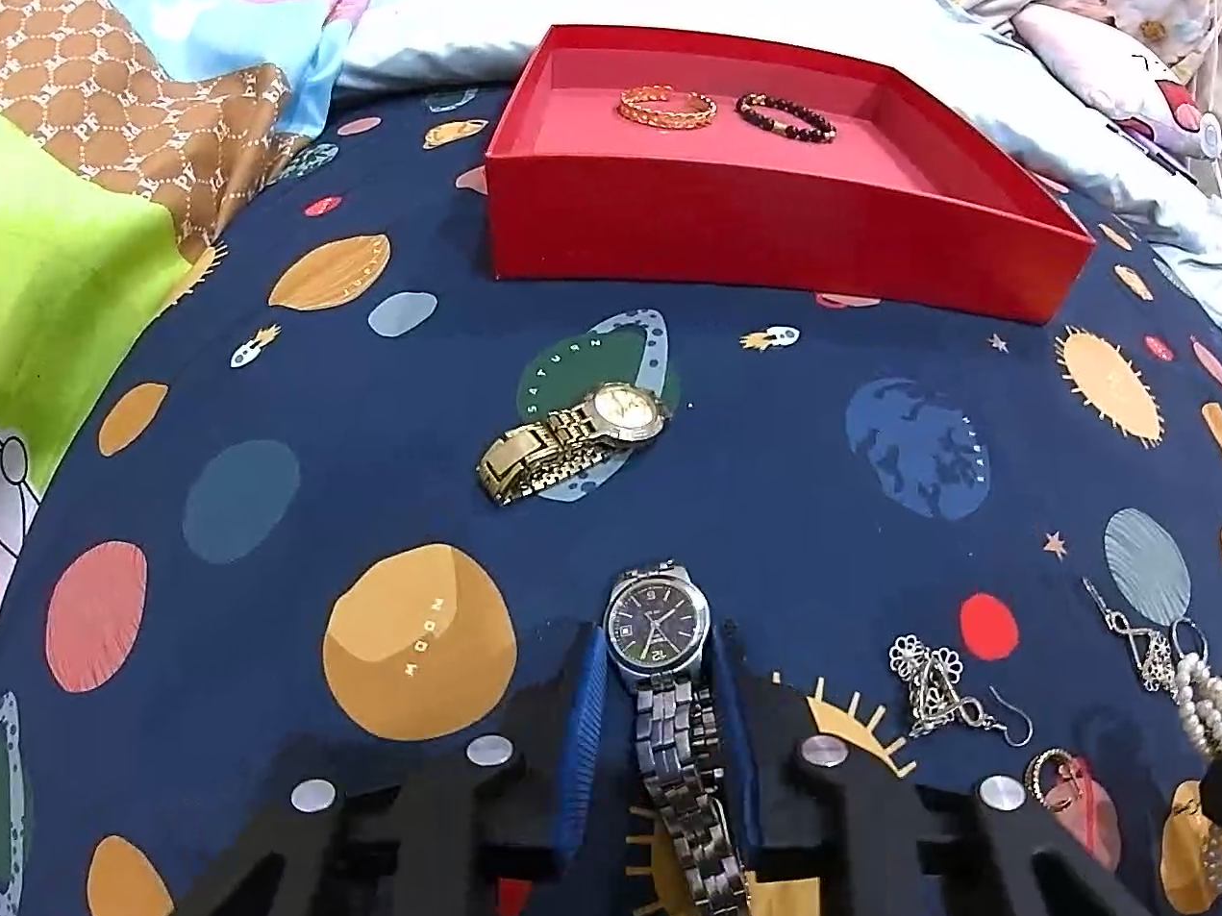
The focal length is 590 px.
[request] Cropping away the upper part of the picture bit by bit, which of the gold watch at pixel (614, 418) or the silver watch at pixel (657, 613) is the last to remain?
[reply] the silver watch
[request] Suppose the gripper picks items starting from the bottom of the frame and working up. Which of the silver watch at pixel (657, 613) or the gold watch at pixel (614, 418) does it pick first?
[reply] the silver watch
